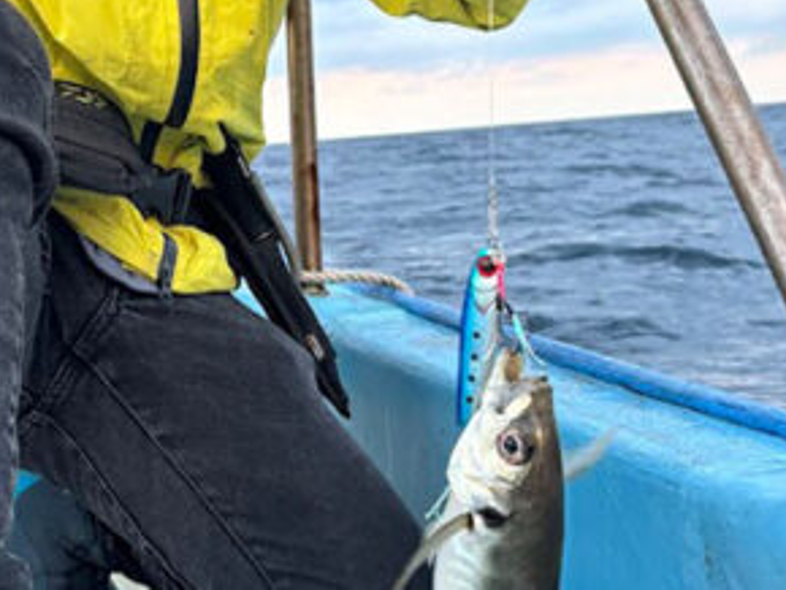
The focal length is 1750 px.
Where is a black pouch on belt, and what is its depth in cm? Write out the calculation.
Pixel: (264, 261)
Edge pixels: (210, 155), (348, 415)
Size in the image = sqrt((348 - 210)**2 + (415 - 155)**2) = 294 px
Physical size ~ 28.1 cm
Depth = focal length * physical size / size in the image = 1750 * 28.1 / 294 = 167.3 cm
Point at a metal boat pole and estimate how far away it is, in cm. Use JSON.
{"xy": [743, 150], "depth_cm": 136.6}
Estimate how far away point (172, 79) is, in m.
1.444
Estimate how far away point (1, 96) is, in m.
1.236
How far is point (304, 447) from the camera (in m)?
1.484
